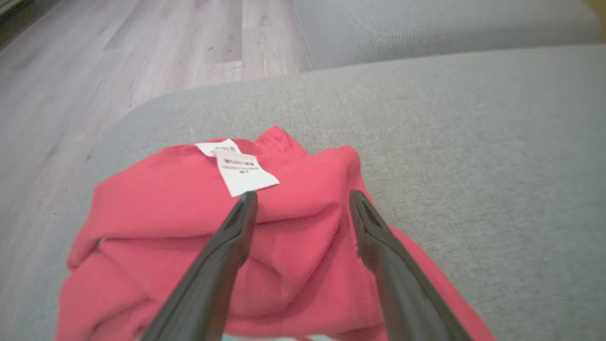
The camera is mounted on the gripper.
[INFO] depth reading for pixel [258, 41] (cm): 105.0
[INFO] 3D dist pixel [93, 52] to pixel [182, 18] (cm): 48.3
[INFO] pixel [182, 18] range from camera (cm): 124.5
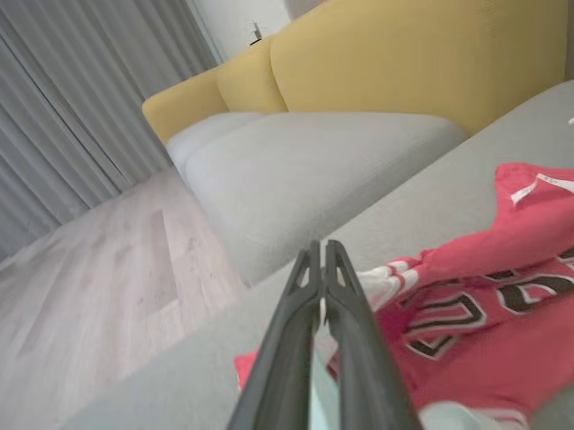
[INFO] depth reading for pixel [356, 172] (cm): 57.4
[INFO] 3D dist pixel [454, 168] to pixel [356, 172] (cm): 21.1
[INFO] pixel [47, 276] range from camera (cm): 197.6
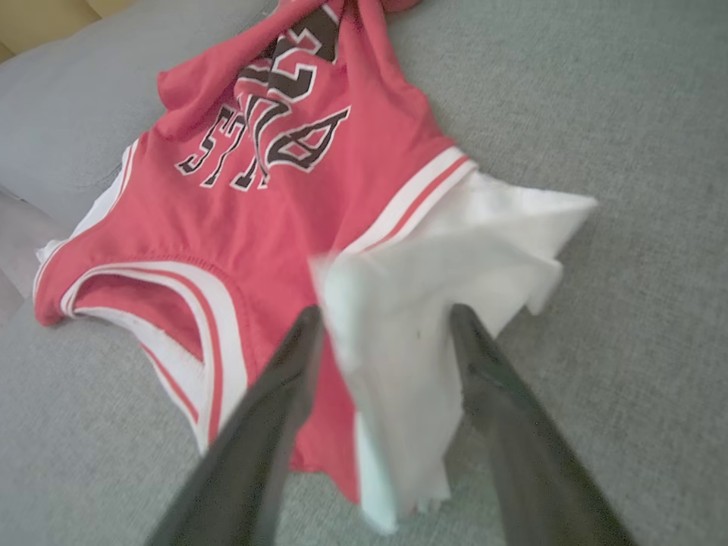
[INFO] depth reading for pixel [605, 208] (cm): 13.7
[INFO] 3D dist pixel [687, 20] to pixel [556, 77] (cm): 6.7
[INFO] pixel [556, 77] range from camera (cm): 17.3
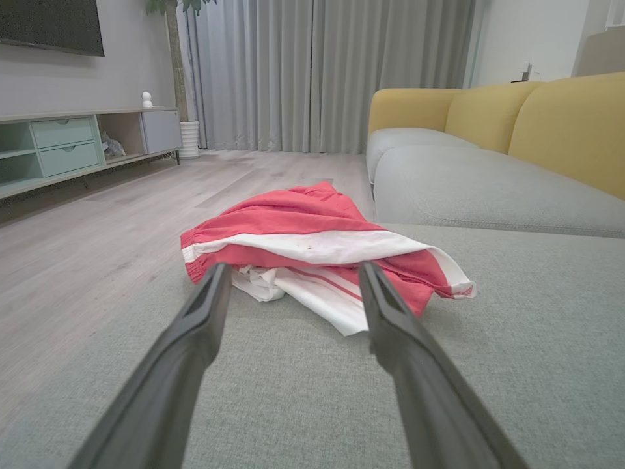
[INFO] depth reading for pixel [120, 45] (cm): 252.0
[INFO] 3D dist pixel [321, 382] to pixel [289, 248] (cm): 12.0
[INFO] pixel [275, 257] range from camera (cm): 30.2
